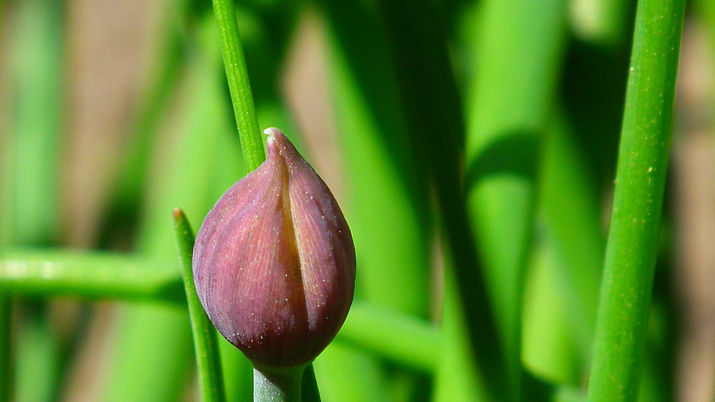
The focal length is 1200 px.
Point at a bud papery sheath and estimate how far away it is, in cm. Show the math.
Pixel: (277, 260)
Edge pixels: (275, 128), (275, 365)
Span in the image = 365 − 128 = 237 px
Actual span ≈ 1.6 cm
Distance from the camera = focal length × actual span ÷ span in the image = 1200 × 1.6 ÷ 237 = 8.1 cm
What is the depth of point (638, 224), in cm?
8.7
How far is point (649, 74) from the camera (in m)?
0.084
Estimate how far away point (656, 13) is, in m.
0.084
